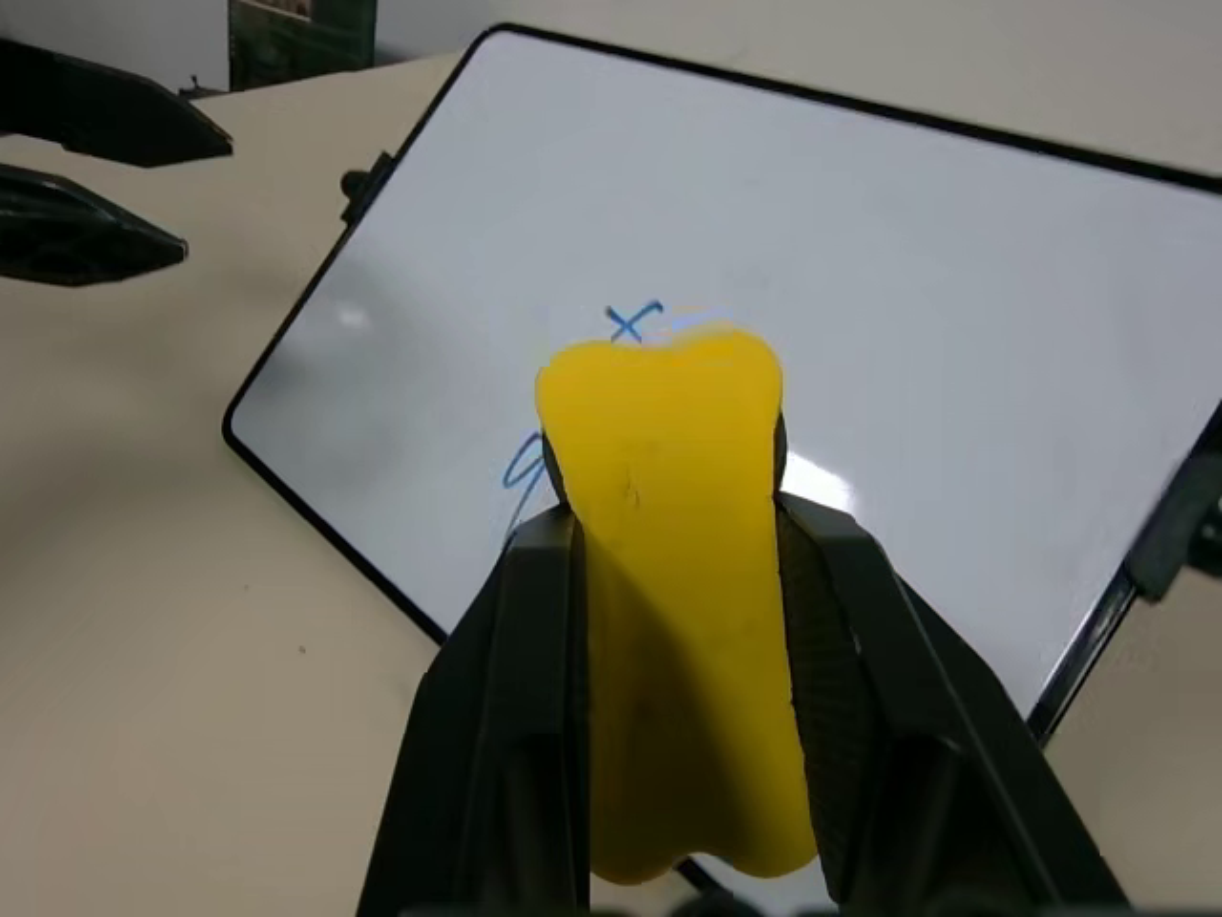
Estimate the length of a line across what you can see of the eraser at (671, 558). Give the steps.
Actual size ≈ 6.4 cm
Edge pixels: (656, 347), (693, 853)
Size in the image = √((693 − 656)² + (853 − 347)²) = 507 px
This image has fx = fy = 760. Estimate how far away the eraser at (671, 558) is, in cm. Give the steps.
Depth = focal length × actual size / size in the image = 760 × 6.4 / 507 = 9.6 cm
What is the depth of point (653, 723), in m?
0.088
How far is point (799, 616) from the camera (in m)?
0.083
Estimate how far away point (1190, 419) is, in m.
0.157
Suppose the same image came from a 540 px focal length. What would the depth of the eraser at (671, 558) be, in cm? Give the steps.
Depth = focal length × actual size / size in the image = 540 × 6.4 / 507 = 6.8 cm
